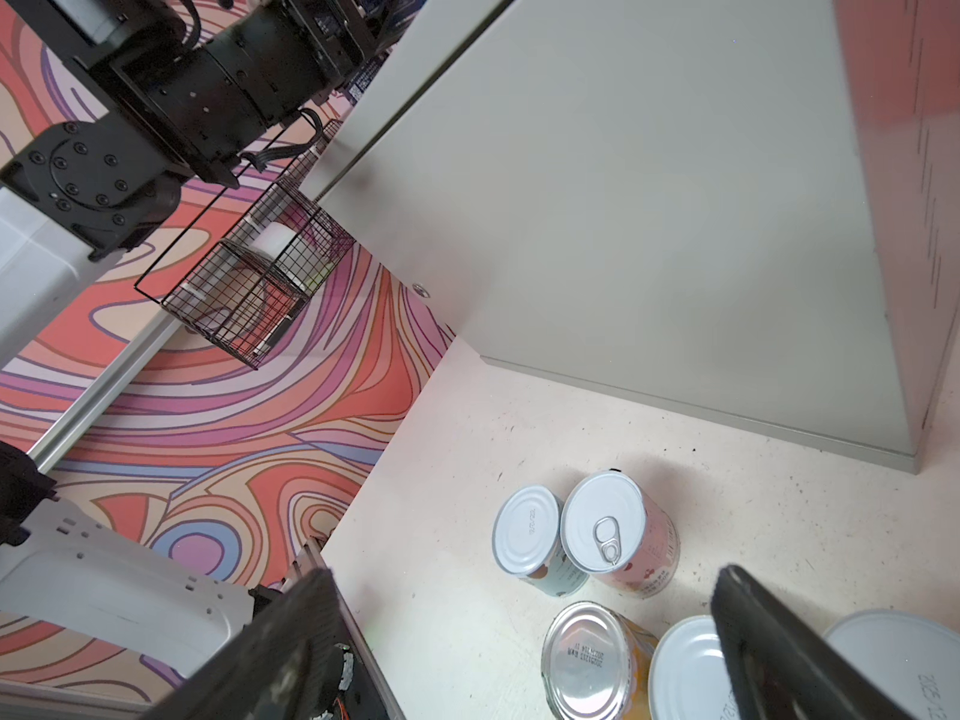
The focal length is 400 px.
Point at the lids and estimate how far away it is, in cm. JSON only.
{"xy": [689, 674], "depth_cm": 22.5}
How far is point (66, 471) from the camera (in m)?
0.539
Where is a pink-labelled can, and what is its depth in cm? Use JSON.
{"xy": [614, 536], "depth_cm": 30.1}
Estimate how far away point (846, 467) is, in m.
0.285
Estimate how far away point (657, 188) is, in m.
0.192
